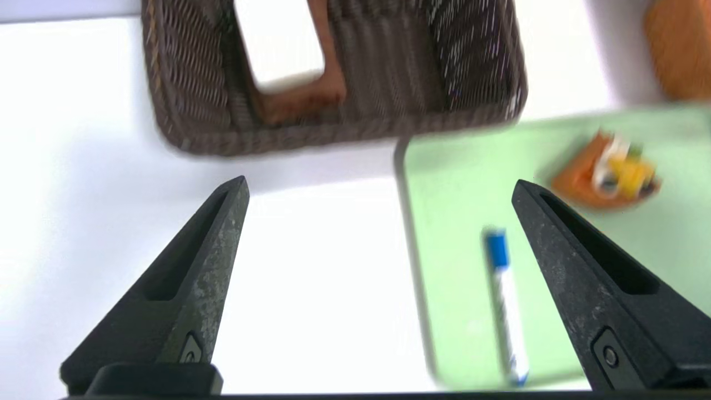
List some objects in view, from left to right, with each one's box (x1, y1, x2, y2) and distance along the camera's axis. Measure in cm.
1. dark brown wicker basket: [142, 0, 527, 156]; 39.3 cm
2. green tray: [402, 107, 711, 390]; 38.0 cm
3. blue and white marker: [486, 230, 529, 387]; 33.7 cm
4. brown snack packet: [552, 132, 650, 210]; 35.5 cm

